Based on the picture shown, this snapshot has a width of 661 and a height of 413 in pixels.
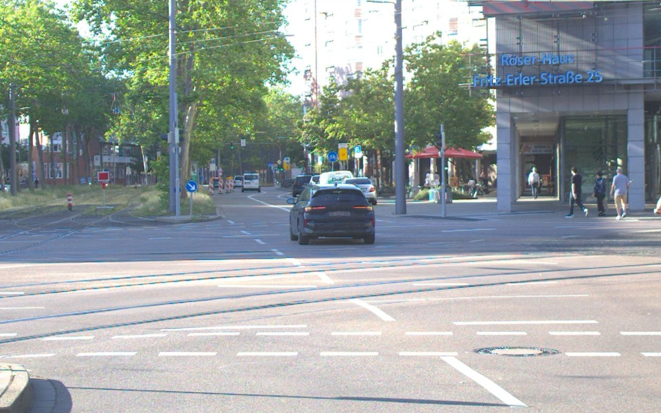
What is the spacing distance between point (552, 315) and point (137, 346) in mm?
5141

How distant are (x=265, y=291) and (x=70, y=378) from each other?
9.67 meters

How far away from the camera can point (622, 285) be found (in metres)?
22.3

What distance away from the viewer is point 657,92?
6258 cm

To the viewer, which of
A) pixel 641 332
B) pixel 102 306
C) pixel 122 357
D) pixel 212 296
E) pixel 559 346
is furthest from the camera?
pixel 212 296

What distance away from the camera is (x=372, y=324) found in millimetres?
17088

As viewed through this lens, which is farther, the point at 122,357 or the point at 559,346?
the point at 559,346

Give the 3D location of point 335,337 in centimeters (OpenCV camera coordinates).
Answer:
(5, 125, 1578)

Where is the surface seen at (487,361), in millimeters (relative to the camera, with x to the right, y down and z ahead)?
(1314, 1286, 13785)

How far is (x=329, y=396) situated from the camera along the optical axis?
454 inches

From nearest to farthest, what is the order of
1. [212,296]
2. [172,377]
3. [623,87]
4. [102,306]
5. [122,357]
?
[172,377]
[122,357]
[102,306]
[212,296]
[623,87]

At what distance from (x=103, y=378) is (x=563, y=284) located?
454 inches

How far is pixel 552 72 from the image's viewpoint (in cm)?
6411

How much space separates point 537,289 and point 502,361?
8246mm

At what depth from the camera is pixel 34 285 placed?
23.9 meters

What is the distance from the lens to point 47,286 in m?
23.8

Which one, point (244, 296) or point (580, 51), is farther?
point (580, 51)

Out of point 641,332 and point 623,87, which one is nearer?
point 641,332

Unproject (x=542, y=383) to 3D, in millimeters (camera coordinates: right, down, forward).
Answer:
(1603, 1332, 12439)

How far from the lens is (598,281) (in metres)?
23.7

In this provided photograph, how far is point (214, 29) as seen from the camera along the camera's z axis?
74.8 meters

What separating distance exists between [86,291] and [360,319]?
641 centimetres

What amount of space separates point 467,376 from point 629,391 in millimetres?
1397
